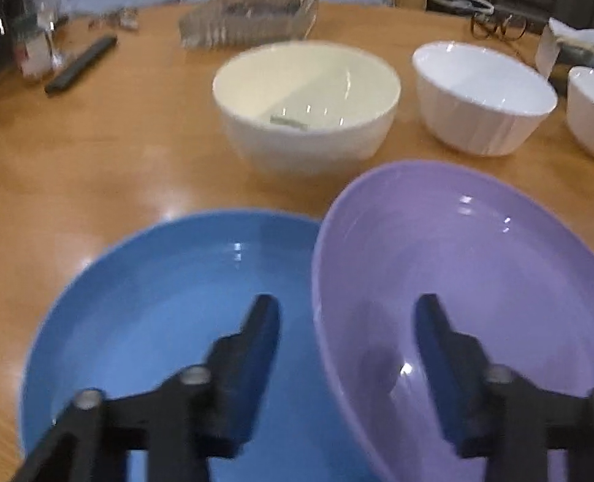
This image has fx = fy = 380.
depth at pixel (210, 80)	0.346 m.
pixel (156, 48) camera depth	0.411 m.
sensor-to-pixel (229, 154) distance	0.268 m.
pixel (58, 150) range from camera	0.278 m.
